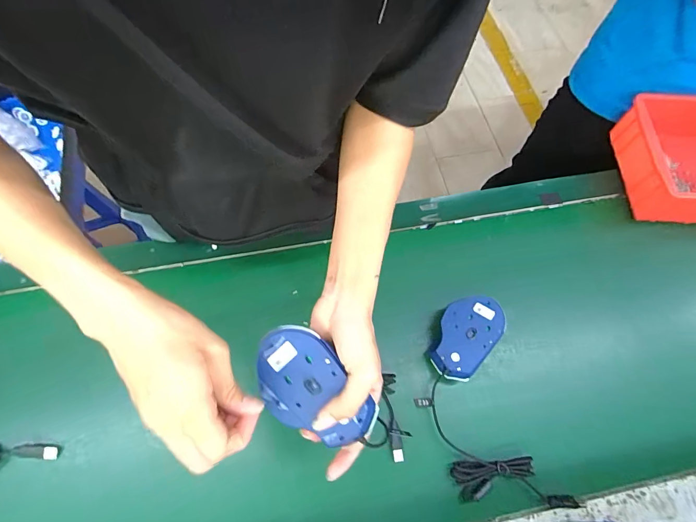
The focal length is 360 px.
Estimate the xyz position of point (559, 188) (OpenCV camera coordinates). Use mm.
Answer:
(358, -123, 619)

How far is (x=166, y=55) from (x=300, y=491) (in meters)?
0.542

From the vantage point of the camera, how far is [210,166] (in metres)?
0.323

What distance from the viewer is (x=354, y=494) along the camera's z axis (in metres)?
0.504

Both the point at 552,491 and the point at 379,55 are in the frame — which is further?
the point at 552,491

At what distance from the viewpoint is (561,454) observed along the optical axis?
44.6cm

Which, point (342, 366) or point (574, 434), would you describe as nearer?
point (342, 366)

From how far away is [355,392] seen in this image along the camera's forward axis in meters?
0.298

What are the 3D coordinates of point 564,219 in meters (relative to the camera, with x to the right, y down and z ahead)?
(0.434, -0.081, 0.730)

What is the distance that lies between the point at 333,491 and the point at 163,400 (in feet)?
1.207

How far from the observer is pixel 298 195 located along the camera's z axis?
40.5 cm

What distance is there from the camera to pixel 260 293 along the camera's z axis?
1.958 ft

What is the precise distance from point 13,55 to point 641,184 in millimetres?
752

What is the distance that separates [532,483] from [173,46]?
0.544 m

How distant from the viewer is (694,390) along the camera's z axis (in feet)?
1.650

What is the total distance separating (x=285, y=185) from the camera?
0.382 meters

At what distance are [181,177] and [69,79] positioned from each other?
0.122 m

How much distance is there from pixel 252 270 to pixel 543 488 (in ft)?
1.649

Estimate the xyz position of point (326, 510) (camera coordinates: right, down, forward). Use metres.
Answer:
(-0.032, 0.352, 0.498)

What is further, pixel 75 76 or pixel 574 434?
pixel 574 434

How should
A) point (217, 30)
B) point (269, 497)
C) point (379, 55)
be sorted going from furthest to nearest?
point (269, 497)
point (379, 55)
point (217, 30)

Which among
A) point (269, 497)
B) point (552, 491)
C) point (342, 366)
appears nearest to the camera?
point (342, 366)

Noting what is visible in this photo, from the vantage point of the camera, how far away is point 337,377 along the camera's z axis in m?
0.312
